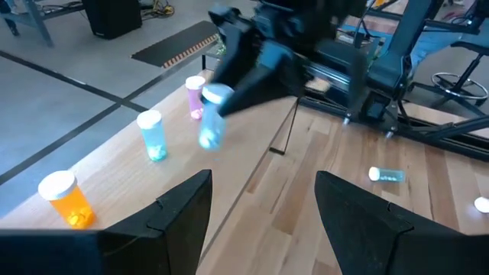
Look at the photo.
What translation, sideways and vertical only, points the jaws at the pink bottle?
8.2 centimetres left and 1.3 centimetres up should do it.
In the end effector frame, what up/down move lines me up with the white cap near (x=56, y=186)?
Around 5.3 centimetres down, I think.
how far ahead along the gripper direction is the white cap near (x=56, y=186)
That'd be 8.4 centimetres.
